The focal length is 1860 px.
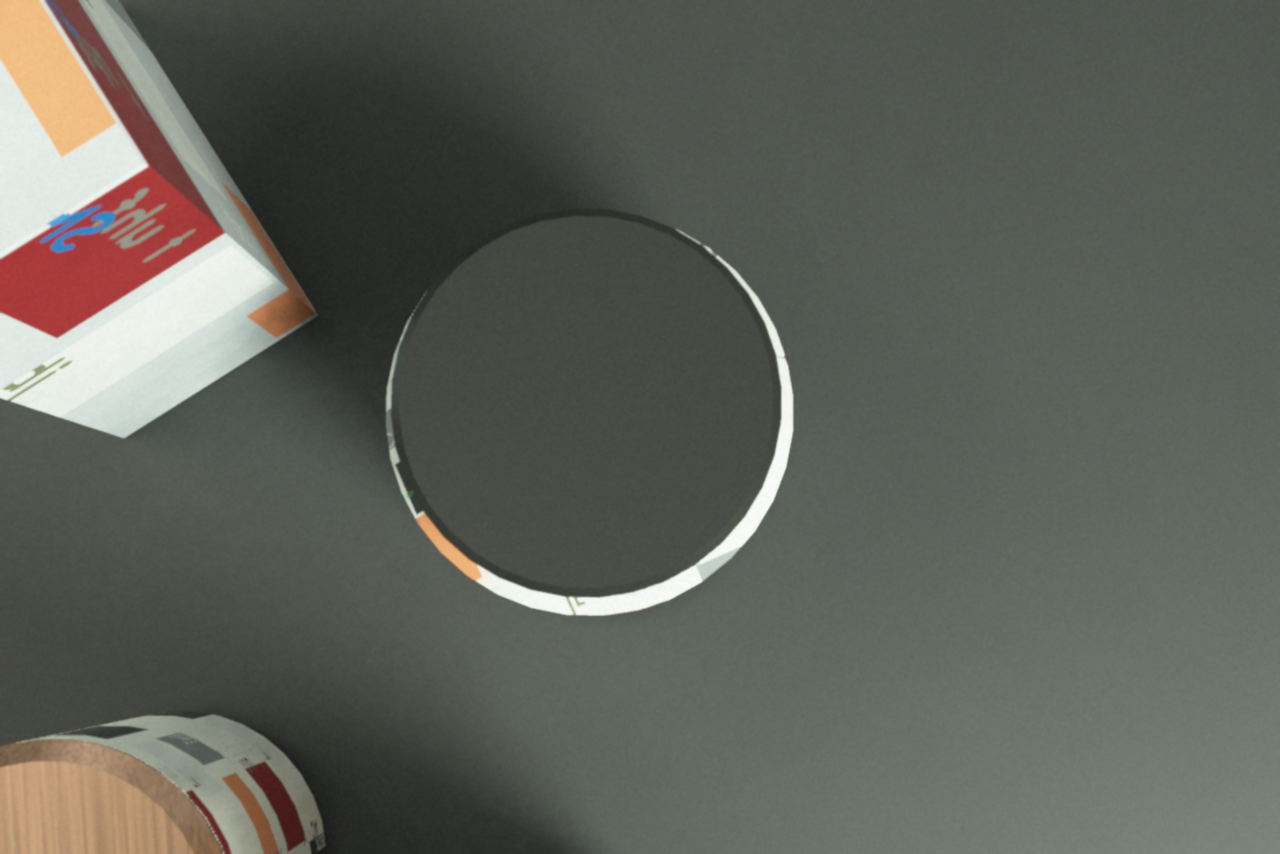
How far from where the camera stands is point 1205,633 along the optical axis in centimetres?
47.5

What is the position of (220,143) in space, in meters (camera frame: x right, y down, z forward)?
(-0.110, -0.074, 0.489)

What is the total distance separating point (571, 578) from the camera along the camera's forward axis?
0.383 m

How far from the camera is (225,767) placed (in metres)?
0.411

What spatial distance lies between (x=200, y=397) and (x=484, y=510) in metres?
0.130

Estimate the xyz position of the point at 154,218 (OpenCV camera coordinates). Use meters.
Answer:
(-0.090, -0.039, 0.346)

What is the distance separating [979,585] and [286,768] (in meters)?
0.180

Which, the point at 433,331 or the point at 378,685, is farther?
the point at 378,685

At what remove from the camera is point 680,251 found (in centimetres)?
39.0

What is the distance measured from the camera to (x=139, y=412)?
1.531ft

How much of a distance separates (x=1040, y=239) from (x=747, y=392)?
0.135m

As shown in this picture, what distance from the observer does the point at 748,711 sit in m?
0.474

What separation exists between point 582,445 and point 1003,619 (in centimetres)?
14.5

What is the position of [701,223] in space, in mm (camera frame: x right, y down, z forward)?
(16, -53, 486)

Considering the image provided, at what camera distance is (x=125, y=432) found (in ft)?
1.564

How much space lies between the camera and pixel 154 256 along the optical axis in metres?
0.366

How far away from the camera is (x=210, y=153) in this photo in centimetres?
47.1

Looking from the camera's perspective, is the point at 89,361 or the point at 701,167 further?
the point at 701,167

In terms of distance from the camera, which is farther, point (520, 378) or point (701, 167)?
point (701, 167)

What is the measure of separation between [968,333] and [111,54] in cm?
22.5

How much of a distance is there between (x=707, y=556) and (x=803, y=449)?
0.088 m
